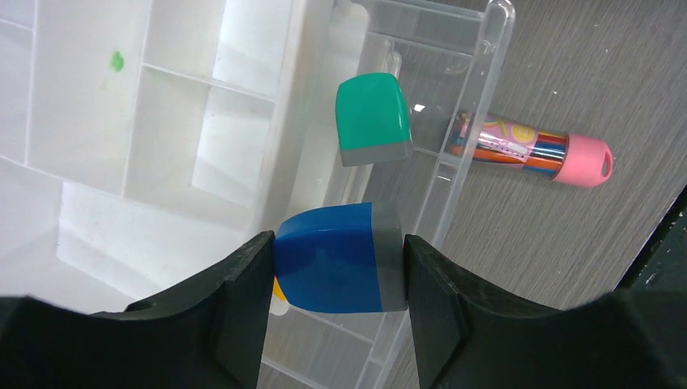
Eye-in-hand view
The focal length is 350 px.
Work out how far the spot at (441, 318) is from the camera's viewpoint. It's roughly 8.7 centimetres from the lens.
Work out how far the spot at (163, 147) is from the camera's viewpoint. It's roughly 17.3 centimetres from the lens.
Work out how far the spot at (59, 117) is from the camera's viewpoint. It's roughly 17.6 centimetres from the lens.
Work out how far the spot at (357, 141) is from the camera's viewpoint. It's roughly 20.9 centimetres from the lens.
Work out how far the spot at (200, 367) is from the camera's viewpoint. It's roughly 6.9 centimetres from the lens.
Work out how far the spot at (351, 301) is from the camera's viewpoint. It's roughly 13.4 centimetres from the lens.
